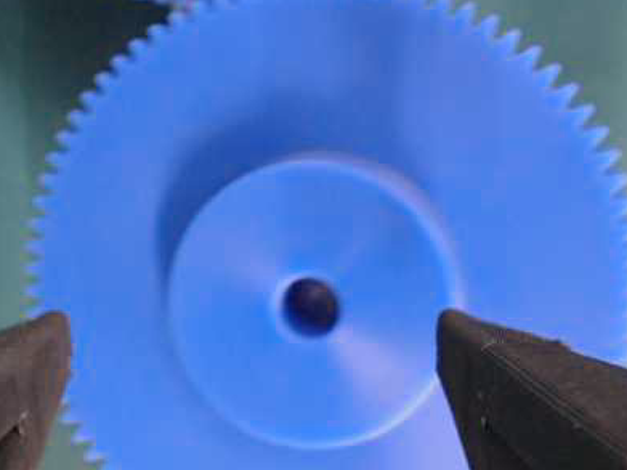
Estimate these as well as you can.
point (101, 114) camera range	0.215 meters.
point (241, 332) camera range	0.212 meters.
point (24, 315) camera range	0.313 meters.
